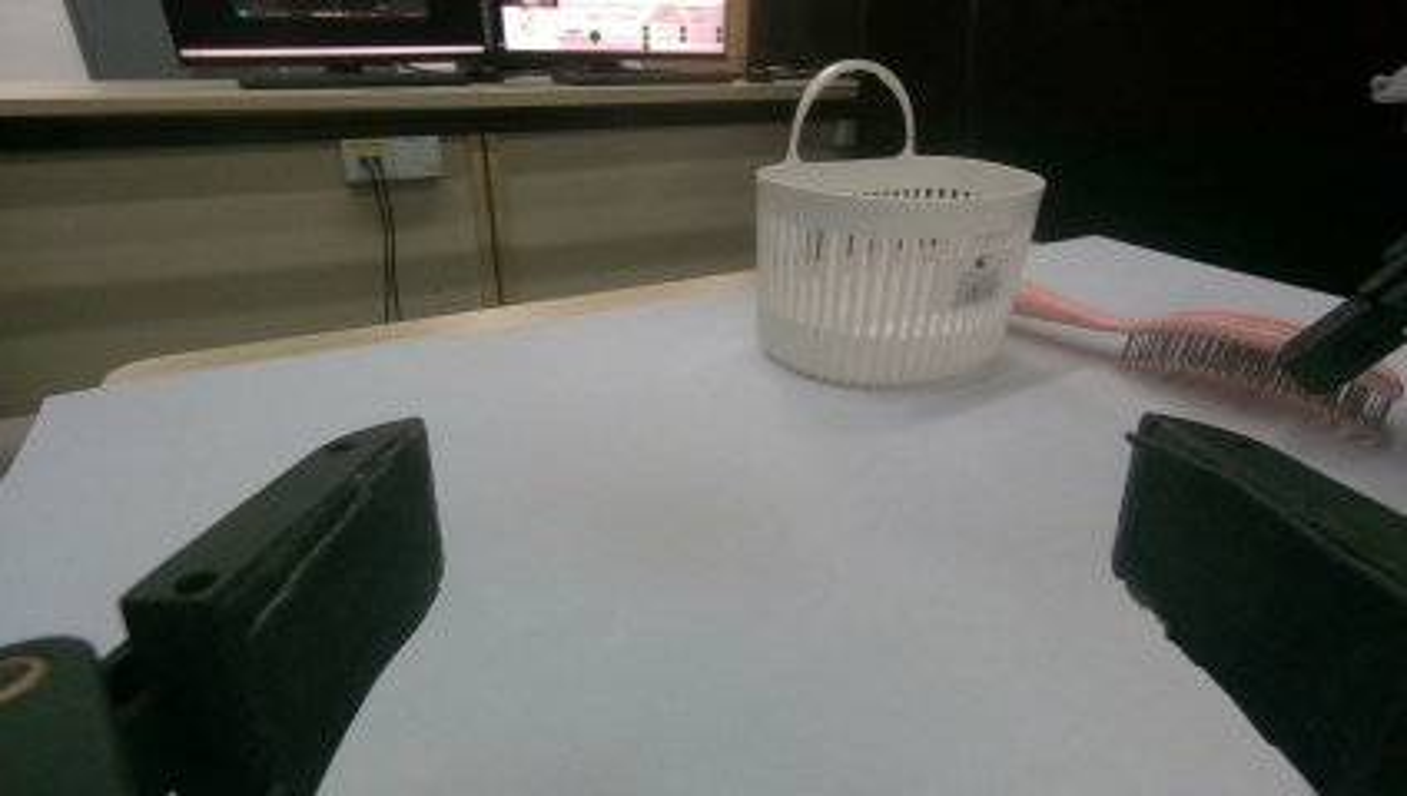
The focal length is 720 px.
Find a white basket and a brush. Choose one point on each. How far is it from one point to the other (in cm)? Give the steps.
White basket: pixel (890, 237), depth ≈ 33.7 cm
Brush: pixel (1219, 346), depth ≈ 36.3 cm
Offset in the image plane ≈ 18.1 cm
Depth offset = 36.3 - 33.7 = 2.6 cm
Distance = sqrt(offset in the image plane^2 + depth offset^2) = sqrt(18.1^2 + 2.6^2) = 18.3 cm
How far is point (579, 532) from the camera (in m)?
0.27
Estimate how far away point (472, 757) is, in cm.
18.5
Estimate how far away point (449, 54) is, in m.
1.62
